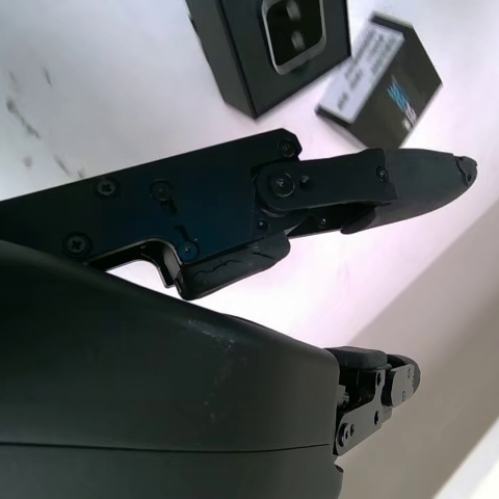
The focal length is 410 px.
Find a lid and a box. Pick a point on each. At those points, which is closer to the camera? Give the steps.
Lid: pixel (379, 87), depth ≈ 32.1 cm
Box: pixel (280, 41), depth ≈ 23.4 cm
Compare the depths: 23.4 < 32.1
Closer to the camera: box
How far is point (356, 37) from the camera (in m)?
0.33
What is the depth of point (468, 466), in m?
0.54
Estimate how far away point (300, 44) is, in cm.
24.5
